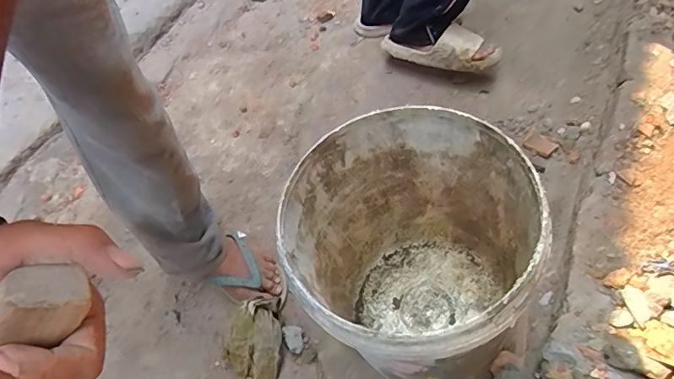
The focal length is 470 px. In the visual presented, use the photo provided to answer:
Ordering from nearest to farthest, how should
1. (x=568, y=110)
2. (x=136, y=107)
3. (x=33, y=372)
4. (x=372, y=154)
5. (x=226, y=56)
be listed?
1. (x=33, y=372)
2. (x=136, y=107)
3. (x=372, y=154)
4. (x=568, y=110)
5. (x=226, y=56)

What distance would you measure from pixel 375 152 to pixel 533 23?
938mm

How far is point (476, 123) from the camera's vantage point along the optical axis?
0.585m

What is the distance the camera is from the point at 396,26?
44.12 inches

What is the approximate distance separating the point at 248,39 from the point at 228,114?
26.8 centimetres

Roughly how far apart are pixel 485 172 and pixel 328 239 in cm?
25.1

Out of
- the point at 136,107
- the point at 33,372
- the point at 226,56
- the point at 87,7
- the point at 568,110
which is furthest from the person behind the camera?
the point at 226,56

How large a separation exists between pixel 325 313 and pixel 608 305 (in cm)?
45.2

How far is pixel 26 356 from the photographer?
22.6 centimetres

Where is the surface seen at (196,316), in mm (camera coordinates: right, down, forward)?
(-259, 233, 865)

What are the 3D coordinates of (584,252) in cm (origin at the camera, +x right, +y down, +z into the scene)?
(39.0, 10.0, 76.2)

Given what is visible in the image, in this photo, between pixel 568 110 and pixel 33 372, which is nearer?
pixel 33 372

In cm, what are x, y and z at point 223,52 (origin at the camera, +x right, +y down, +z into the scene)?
(-31.3, -37.7, 129.3)

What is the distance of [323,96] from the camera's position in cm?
115.7

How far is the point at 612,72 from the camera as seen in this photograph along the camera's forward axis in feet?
3.489

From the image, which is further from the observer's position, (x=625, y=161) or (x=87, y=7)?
(x=625, y=161)

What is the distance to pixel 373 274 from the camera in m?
0.885

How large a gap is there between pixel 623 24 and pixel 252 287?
39.49 inches

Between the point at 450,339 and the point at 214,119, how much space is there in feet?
2.836

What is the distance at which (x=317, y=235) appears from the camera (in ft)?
2.259

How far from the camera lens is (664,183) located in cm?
84.2

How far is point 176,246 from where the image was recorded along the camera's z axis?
80.6 centimetres

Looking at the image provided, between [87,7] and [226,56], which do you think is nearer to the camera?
[87,7]
